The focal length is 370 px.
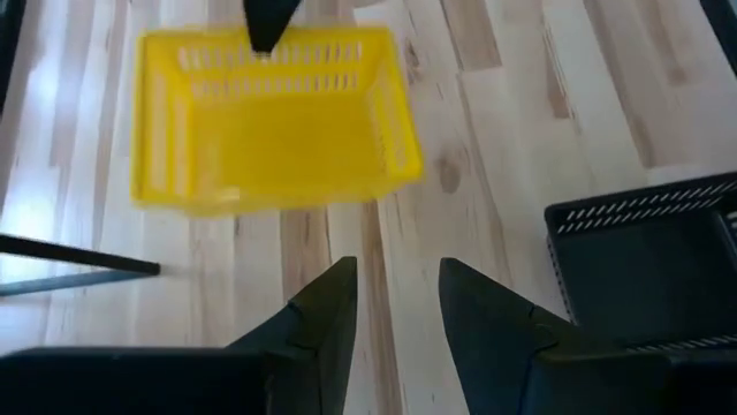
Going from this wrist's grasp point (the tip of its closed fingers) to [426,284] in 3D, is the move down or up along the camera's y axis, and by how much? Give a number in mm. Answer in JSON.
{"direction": "down", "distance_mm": 40}

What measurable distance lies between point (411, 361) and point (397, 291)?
54mm

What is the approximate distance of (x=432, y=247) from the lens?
12.20 inches

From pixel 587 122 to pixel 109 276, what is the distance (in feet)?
1.483

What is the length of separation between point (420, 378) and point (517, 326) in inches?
9.49

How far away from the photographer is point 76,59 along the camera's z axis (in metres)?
0.427

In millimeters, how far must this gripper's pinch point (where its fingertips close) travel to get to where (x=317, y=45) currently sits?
203

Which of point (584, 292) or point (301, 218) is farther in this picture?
point (301, 218)

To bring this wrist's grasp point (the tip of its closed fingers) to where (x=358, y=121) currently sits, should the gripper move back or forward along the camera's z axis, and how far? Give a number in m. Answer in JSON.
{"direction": "forward", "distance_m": 0.182}

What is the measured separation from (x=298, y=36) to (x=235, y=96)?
75 millimetres

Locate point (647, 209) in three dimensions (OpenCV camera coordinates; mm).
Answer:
(202, -1, 270)

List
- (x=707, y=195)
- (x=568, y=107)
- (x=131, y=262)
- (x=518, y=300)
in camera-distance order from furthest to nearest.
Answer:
1. (x=568, y=107)
2. (x=131, y=262)
3. (x=707, y=195)
4. (x=518, y=300)

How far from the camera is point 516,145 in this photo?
0.326 metres

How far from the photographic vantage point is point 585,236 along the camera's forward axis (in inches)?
11.59

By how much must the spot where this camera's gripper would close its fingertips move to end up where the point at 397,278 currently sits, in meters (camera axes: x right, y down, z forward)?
(0.012, 0.036, 0.197)

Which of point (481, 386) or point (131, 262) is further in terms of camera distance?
point (131, 262)

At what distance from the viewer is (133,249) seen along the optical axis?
1.131 feet

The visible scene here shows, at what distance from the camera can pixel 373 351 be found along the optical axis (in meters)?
0.292

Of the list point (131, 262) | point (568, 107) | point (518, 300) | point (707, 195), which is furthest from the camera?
point (568, 107)

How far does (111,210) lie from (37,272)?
8.7cm

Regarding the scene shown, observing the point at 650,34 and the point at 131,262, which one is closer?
the point at 131,262

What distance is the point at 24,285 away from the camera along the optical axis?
1.139 feet

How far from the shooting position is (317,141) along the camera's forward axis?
0.287m

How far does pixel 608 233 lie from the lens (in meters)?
0.293

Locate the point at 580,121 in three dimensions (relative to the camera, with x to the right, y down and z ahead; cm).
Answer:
(18.4, -7.8, 32.5)

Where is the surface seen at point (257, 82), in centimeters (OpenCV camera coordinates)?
(-8.5, -9.6, 27.8)

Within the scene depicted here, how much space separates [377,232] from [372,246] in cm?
1.3
